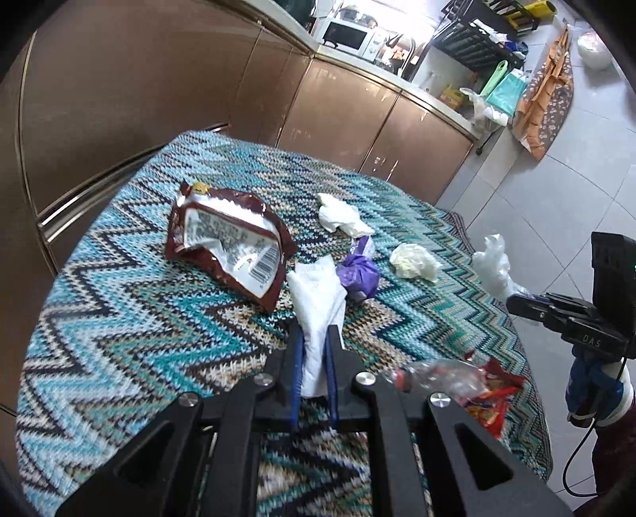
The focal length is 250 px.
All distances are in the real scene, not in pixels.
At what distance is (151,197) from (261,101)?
699 millimetres

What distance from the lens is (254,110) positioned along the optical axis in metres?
0.679

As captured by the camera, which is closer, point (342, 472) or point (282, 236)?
point (342, 472)

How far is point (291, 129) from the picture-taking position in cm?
109.7

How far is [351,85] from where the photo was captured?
901 millimetres

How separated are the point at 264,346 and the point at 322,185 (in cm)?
26.8

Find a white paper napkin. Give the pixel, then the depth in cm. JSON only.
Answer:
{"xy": [318, 306], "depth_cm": 12.3}

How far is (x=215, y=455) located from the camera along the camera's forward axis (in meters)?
0.041

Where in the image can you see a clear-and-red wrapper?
[456,378]

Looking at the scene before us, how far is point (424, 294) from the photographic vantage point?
262mm

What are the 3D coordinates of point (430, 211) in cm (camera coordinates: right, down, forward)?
(25.1, -12.1, 47.4)

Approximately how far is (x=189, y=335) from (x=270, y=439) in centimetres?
7.9

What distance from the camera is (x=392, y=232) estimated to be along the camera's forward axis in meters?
0.333

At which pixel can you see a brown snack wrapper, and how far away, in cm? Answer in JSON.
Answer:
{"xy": [230, 242], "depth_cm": 17.4}

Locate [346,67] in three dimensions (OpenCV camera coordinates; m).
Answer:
(0.147, -0.932, 0.843)

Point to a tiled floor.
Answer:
(536, 179)

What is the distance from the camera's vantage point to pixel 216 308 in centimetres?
15.5

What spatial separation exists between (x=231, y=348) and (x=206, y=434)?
8.4 cm

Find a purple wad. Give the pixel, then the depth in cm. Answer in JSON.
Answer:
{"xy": [359, 274], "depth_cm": 18.1}

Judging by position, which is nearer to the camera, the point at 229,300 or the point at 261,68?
the point at 229,300

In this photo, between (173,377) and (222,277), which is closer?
(173,377)

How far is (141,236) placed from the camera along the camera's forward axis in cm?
16.4
